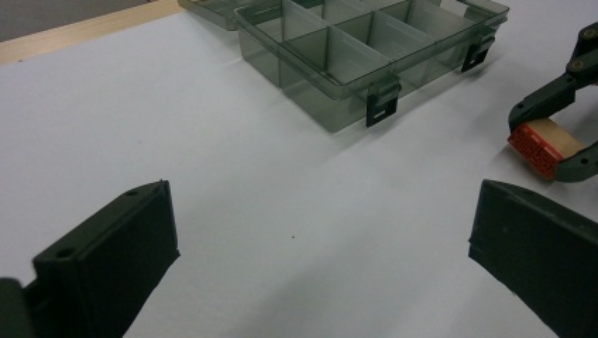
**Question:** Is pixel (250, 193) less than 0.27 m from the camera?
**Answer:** yep

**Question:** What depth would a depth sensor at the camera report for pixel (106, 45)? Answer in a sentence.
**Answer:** From where the picture was taken, pixel (106, 45) is about 0.287 m away.

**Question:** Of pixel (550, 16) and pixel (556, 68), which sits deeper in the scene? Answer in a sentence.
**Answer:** Looking at pixel (550, 16) and pixel (556, 68), the one further back is pixel (550, 16).

